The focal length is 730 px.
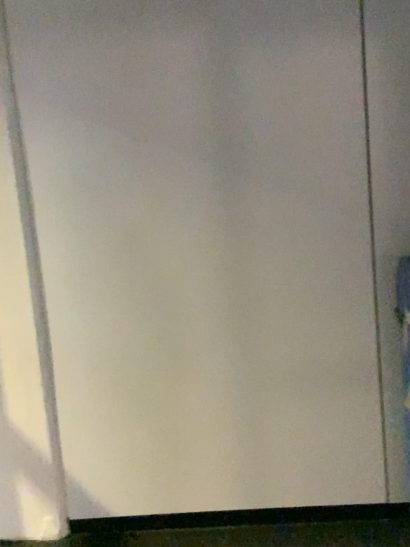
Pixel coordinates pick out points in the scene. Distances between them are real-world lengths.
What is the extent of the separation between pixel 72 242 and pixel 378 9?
137 cm

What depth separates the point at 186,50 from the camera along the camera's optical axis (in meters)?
2.55

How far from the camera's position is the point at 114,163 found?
266cm

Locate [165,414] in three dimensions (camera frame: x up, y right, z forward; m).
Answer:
(-0.54, -0.15, 2.83)

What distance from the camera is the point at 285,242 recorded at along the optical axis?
265cm

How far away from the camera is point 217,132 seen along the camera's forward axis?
2.60m

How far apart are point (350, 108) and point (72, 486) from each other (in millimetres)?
1785

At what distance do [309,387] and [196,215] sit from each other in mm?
774

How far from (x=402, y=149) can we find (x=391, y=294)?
0.51 metres

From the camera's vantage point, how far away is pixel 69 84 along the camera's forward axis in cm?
261

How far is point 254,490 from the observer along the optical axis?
112 inches

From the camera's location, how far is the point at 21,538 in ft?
9.67

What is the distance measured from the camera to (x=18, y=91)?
2.62 meters

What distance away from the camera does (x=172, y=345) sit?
9.09ft

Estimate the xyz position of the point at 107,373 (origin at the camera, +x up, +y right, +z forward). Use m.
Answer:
(-0.38, -0.37, 2.82)

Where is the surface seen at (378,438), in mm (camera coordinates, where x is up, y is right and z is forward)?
(-625, 658, 2765)

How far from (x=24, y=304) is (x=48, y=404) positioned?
1.31 feet

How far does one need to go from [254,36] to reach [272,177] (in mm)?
497
